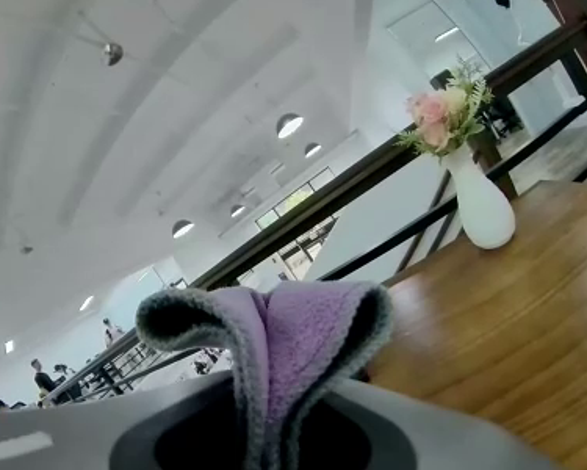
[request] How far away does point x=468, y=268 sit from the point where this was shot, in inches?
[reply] 22.7in.
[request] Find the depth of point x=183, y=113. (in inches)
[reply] 172.0in.
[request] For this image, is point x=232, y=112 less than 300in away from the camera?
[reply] Yep.
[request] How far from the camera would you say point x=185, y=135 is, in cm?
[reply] 490.9cm.
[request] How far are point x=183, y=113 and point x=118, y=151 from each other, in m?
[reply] 1.563m.
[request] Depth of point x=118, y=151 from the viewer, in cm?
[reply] 402.7cm.
